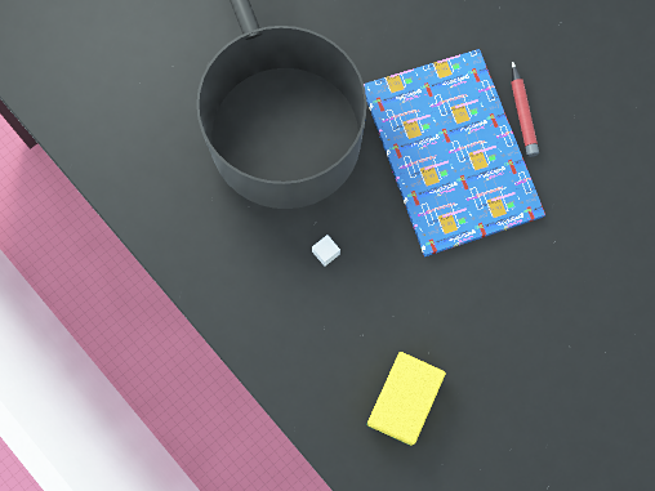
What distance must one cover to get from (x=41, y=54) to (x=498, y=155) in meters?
0.603

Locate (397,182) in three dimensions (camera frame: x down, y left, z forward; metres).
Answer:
(-0.081, -0.090, 1.319)

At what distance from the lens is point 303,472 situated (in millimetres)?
2095

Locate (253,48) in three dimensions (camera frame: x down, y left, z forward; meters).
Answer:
(-0.244, 0.091, 1.283)

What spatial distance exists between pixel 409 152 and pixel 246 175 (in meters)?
0.233

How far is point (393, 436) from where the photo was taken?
1216mm

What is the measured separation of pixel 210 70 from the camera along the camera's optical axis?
1.243 metres

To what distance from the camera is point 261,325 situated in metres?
1.275

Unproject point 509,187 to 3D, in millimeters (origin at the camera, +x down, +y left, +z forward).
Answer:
(-75, -234, 1307)

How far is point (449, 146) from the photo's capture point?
1.321 m

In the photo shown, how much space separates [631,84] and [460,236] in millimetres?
322

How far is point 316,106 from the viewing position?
4.399ft

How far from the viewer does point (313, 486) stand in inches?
82.22

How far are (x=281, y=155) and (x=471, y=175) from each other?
0.244 metres

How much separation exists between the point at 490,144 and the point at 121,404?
101.9 cm

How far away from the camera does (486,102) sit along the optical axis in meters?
1.336

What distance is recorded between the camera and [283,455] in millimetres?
2104

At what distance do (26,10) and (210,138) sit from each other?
0.996ft
